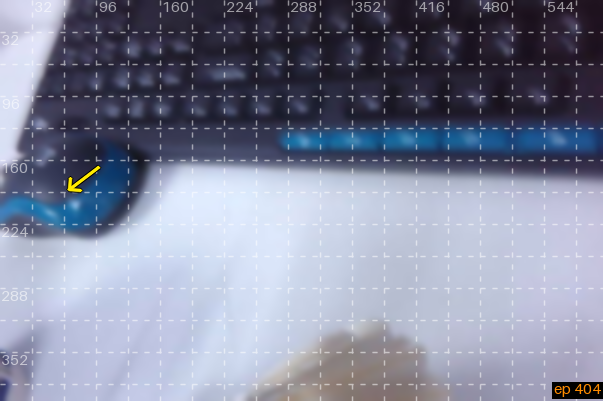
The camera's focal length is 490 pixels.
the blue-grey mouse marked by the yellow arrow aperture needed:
50 millimeters
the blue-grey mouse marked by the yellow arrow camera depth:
239 millimeters
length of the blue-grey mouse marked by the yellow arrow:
73 millimeters
